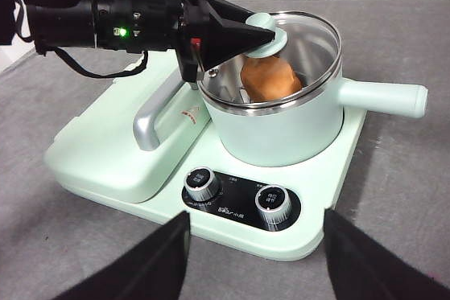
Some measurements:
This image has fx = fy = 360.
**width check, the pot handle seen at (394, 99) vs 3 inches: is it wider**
No.

